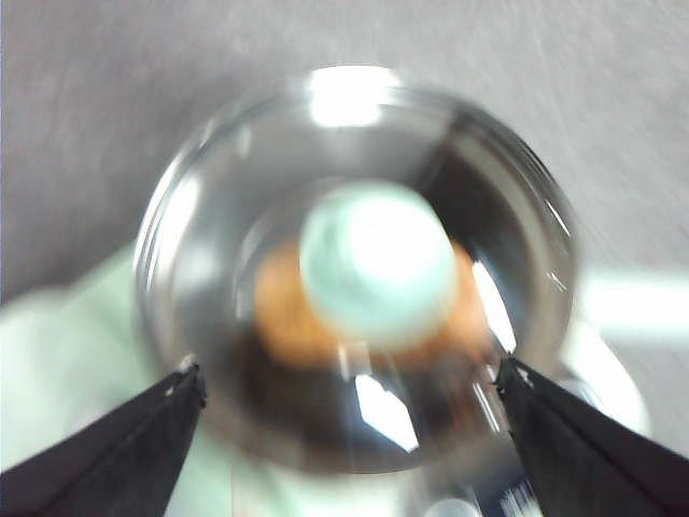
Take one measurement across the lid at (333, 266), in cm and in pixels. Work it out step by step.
Physical size: about 15.1 cm
Opposite edges: (154, 193), (556, 357)
Size in pixels = sqrt((556 - 154)^2 + (357 - 193)^2) = 434 px
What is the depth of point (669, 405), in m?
0.323
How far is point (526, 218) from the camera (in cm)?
18.5
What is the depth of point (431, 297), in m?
0.150
